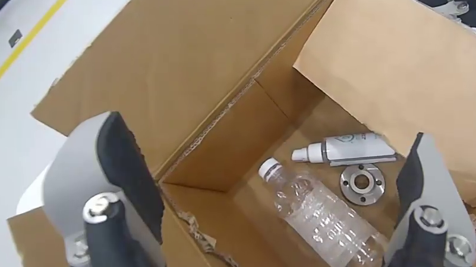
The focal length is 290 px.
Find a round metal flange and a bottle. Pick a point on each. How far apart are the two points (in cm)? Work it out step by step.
Round metal flange: at (363, 183), depth ≈ 35.8 cm
Bottle: at (334, 231), depth ≈ 33.9 cm
Difference across the image ≈ 6.7 cm
Depth difference = 35.8 - 33.9 = 1.9 cm
Distance = √(difference across the image² + depth difference²) = √(6.7² + 1.9²) = 7.0 cm
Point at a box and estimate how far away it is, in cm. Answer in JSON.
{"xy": [196, 61], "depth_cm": 26.4}
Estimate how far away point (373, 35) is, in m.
0.29
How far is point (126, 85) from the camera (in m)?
0.24
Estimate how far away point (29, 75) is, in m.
1.73
